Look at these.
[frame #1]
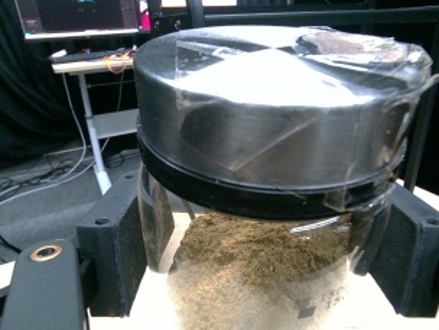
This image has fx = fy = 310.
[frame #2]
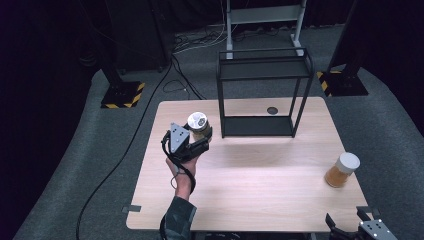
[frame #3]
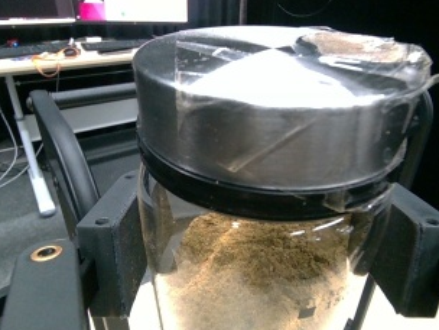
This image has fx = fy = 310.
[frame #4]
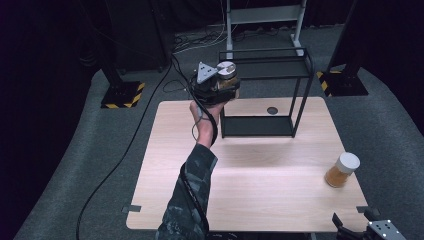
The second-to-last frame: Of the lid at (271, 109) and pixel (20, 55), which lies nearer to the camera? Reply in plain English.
The lid at (271, 109).

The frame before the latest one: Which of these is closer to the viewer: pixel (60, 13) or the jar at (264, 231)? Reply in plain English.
It looks like the jar at (264, 231) is nearer.

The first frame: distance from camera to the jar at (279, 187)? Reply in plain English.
I'd estimate 0.06 m.

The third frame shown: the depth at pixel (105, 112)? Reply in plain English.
1.97 m or so.

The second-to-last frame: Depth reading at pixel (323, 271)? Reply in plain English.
Roughly 0.07 m from the viewpoint.

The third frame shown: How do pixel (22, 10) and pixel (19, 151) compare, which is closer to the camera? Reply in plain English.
Pixel (22, 10), by the look of it.

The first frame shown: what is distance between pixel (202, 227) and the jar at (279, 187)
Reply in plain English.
It comes to 0.02 m.

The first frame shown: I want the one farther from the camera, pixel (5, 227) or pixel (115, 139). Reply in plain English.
pixel (115, 139)

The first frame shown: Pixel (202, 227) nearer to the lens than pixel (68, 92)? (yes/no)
yes

